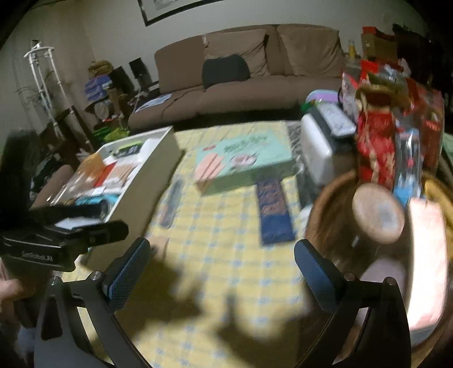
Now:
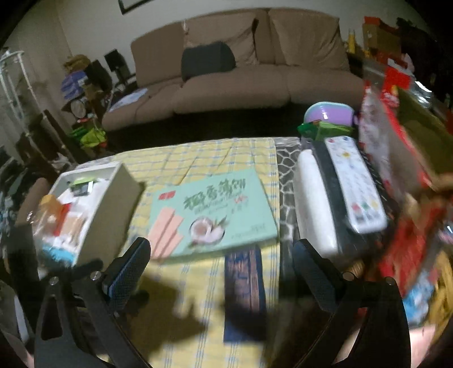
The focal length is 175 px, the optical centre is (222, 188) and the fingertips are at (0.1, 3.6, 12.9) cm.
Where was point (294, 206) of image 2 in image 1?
[302, 153]
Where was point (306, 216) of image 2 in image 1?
[309, 147]
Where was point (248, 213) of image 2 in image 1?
[271, 149]
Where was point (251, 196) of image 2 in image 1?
[272, 142]
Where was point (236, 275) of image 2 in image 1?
[266, 192]
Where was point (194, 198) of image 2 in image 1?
[232, 146]
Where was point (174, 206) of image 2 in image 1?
[216, 152]
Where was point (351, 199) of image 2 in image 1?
[333, 123]
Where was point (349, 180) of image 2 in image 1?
[332, 117]
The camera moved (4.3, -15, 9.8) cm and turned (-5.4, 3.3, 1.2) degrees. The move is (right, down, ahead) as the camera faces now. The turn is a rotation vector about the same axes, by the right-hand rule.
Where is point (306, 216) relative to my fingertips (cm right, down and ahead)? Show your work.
Same point in image 1: (309, 147)
Lens distortion: too large to triangulate
Estimated depth ≈ 21.3 cm
Right of the camera ≈ 11.2 cm
Down from the camera ≈ 3.9 cm
From the fingertips = (right, down, depth) - fingertips = (11.2, 3.9, 21.3) - (0.1, 3.6, 12.9) = (11.1, 0.3, 8.4) cm
Between the fingers? no
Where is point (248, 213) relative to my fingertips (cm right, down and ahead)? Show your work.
Same point in image 1: (271, 149)
Lens distortion: small
Corrected for the turn = (271, 149) rotated by (5.4, -3.3, -1.2) degrees = (260, 131)
Shift in y = 131 - 213 = -82 px
Pixels from centre = 131 - 188 = -57 px
Depth = (focal length * move down - pixels from centre * move ahead) / shift = (175 * (-15) - (-57) * 9.8) / (-82) = (-2625 - (-558.6)) / (-82) = -2066.4 / (-82) = 25.2 cm
Right of the camera = (x - centre x) * depth / focal length = (248 - 222) * 25.2 / 175 = 3.7 cm
Down from the camera = (y - centre y) * depth / focal length = (213 - 188) * 25.2 / 175 = 3.6 cm
From the fingertips = (right, down, depth) - fingertips = (3.7, 3.6, 25.2) - (0.1, 3.6, 12.9) = (3.6, 0.0, 12.3) cm
Between the fingers? no
